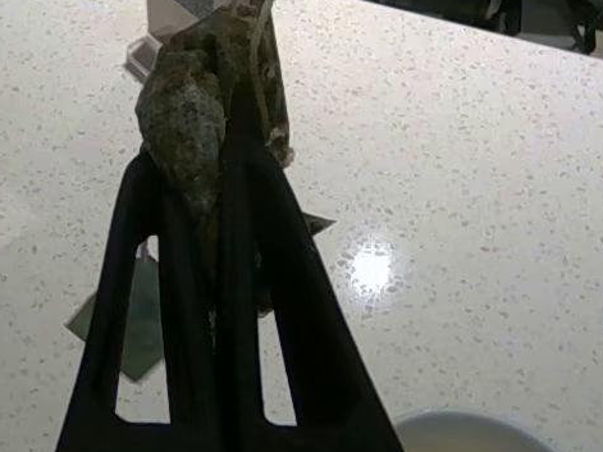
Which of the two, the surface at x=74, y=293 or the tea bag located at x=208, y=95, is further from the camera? The surface at x=74, y=293.
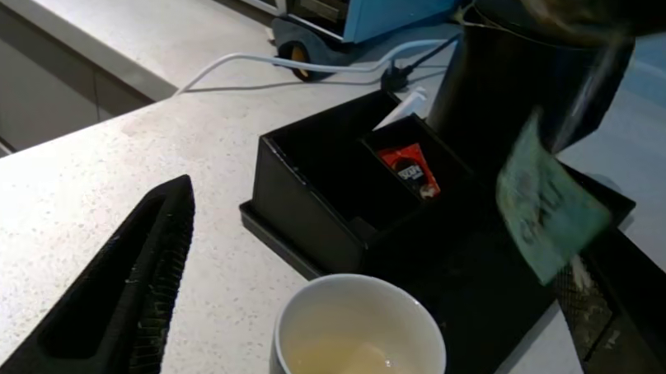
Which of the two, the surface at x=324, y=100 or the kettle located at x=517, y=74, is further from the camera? The surface at x=324, y=100.
